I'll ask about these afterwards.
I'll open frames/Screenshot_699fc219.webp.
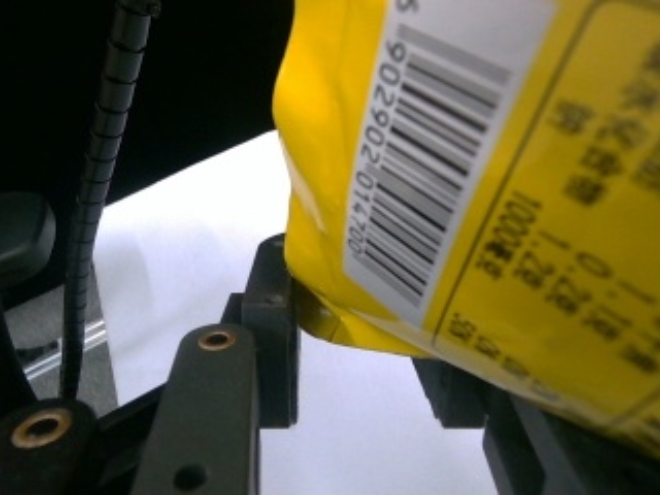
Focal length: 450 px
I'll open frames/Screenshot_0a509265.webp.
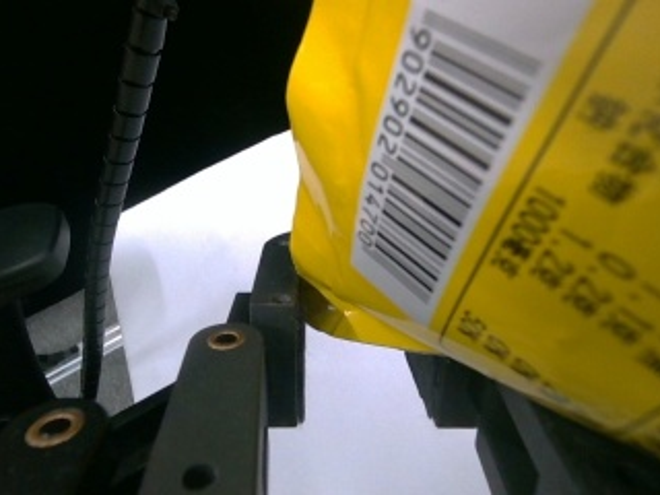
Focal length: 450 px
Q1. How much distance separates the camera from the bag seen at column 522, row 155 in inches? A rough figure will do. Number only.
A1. 2

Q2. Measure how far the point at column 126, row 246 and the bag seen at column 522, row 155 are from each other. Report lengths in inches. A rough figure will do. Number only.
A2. 14

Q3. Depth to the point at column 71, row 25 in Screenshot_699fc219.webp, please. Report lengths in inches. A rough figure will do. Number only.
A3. 25

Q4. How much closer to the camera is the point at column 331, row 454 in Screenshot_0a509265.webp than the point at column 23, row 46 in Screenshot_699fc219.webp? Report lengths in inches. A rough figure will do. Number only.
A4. 16

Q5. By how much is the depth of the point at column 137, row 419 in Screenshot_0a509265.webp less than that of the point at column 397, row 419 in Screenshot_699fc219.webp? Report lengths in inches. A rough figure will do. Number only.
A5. 6

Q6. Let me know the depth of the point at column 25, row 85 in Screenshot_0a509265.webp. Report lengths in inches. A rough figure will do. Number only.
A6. 26

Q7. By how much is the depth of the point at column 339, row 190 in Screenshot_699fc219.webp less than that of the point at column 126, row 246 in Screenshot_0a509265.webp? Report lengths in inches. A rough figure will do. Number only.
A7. 12

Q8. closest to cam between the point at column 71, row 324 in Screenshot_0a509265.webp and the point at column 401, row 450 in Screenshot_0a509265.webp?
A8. point at column 401, row 450 in Screenshot_0a509265.webp

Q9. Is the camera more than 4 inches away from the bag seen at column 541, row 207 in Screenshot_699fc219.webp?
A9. No.

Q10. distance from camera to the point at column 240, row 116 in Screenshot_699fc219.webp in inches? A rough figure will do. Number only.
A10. 33

